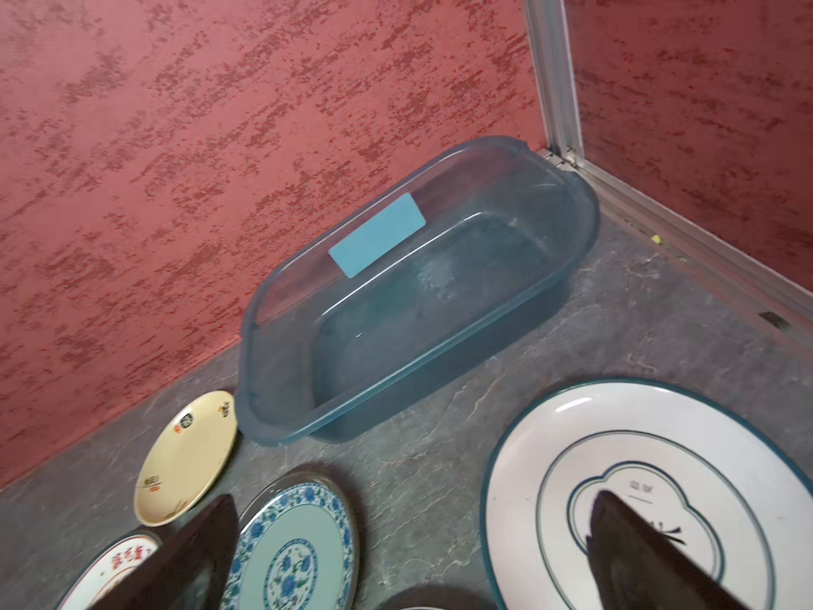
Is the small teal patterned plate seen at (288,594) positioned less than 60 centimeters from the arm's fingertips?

Yes

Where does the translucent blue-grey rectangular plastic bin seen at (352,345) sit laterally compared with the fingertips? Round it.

6 centimeters left

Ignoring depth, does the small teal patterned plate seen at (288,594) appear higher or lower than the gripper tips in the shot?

Lower

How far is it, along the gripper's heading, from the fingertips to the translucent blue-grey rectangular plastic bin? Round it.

Around 31 centimeters

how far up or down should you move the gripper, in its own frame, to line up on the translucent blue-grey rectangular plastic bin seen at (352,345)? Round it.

14 centimeters down

